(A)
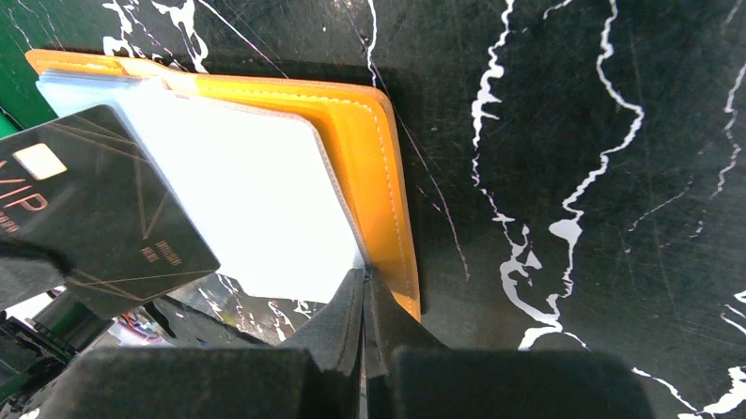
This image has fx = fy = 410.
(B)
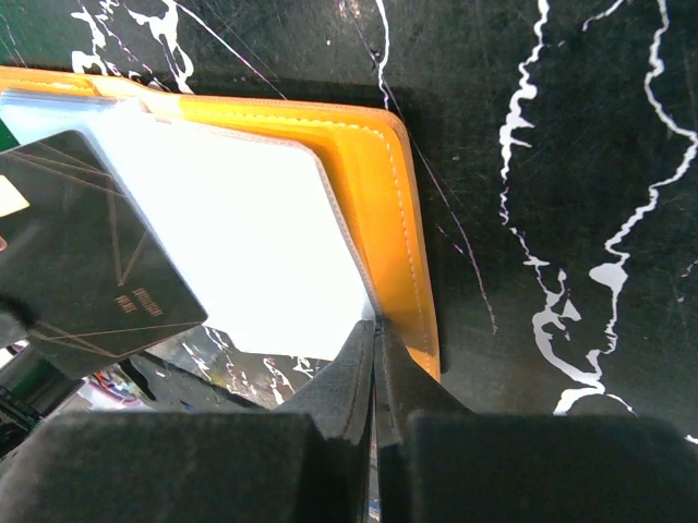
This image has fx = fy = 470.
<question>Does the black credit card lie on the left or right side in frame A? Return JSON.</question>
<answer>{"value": "left"}</answer>
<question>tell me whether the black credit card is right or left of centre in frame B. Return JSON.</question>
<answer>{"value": "left"}</answer>
